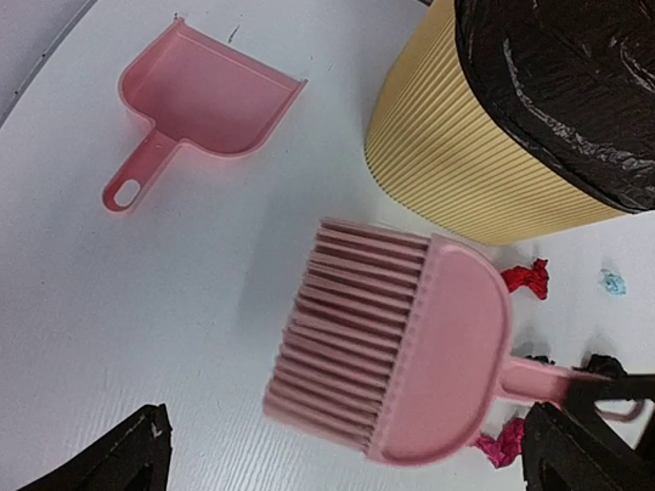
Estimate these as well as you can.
Say whether the arm needs to shift left or right to align with the brush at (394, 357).
=> Right
How far is the brush in front of your fingers, counting only the direction they point (cm)?
=> 8.3 cm
